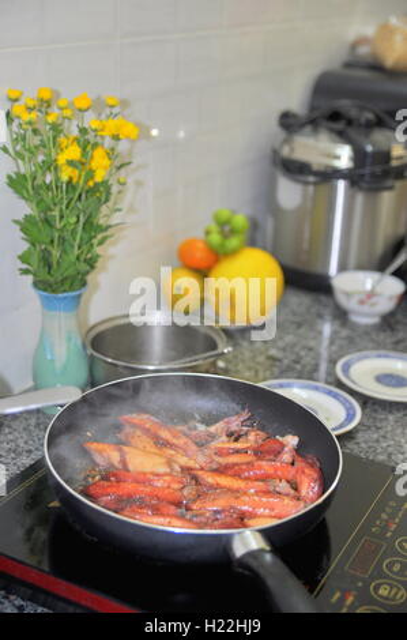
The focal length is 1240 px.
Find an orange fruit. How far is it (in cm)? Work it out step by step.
Position in the image: (196, 253)
Endpoints: (178, 247), (215, 263)
Apparent span = sqrt((215 - 178)**2 + (263 - 247)**2) = 40 px
Actual span ~ 5.8 cm
Depth = focal length * actual span / apparent span = 1240 * 5.8 / 40 = 179.8 cm
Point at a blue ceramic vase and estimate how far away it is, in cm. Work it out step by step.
Position in the image: (60, 343)
Endpoints: (60, 293), (60, 384)
Apparent span = 384 - 293 = 91 px
Actual span ~ 11.2 cm
Depth = focal length * actual span / apparent span = 1240 * 11.2 / 91 = 152.6 cm
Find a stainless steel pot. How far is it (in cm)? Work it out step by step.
Position in the image: (151, 347)
Endpoints: (87, 349), (229, 345)
Apparent span = sqrt((229 - 87)**2 + (349 - 345)**2) = 142 px
Actual span ~ 18.7 cm
Depth = focal length * actual span / apparent span = 1240 * 18.7 / 142 = 163.3 cm
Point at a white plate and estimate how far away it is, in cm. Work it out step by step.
Position in the image: (321, 402)
Endpoints: (267, 380), (360, 421)
Apparent span = sqrt((360 - 267)**2 + (421 - 380)**2) = 102 px
Actual span ~ 12.9 cm
Depth = focal length * actual span / apparent span = 1240 * 12.9 / 102 = 156.8 cm
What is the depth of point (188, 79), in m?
1.798
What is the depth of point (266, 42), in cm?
197.5
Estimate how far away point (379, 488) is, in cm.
138.6
